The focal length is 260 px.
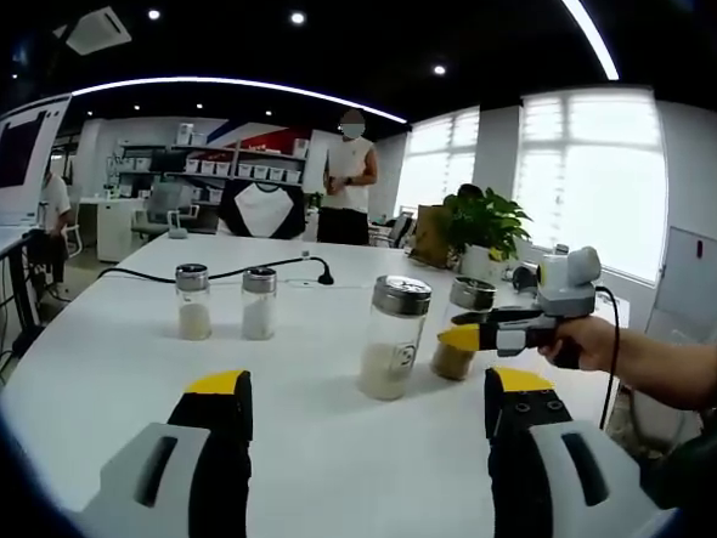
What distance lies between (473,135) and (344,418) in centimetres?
355.3

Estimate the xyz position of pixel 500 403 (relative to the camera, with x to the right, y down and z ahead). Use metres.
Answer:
(0.054, 0.053, 0.077)

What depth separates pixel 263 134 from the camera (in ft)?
14.71

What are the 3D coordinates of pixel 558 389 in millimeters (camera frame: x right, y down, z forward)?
(276, 173, 246)

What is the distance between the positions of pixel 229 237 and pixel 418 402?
3.197ft

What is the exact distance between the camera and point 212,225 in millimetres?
4129

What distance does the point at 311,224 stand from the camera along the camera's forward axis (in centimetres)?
285.7

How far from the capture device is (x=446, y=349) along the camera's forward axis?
286 millimetres

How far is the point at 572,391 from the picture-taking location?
0.766 feet

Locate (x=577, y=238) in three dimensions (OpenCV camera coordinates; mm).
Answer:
(1944, -254, 1638)

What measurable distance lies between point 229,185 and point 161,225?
6.764ft

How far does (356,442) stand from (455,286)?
19.6 centimetres

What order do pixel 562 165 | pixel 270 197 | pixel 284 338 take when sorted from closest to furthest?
pixel 284 338 → pixel 270 197 → pixel 562 165

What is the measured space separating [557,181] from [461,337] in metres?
2.54

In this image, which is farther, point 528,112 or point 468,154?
point 468,154

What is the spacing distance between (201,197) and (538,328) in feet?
17.14

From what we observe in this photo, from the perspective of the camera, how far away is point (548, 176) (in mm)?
1881

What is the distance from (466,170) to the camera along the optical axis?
116.03 inches

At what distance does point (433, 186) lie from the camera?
353.4 cm

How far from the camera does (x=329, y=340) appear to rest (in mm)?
343

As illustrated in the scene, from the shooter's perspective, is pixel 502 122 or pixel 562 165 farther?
pixel 502 122

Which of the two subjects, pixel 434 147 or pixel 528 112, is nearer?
pixel 528 112

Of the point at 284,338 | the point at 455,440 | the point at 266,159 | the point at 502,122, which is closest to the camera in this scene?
the point at 455,440
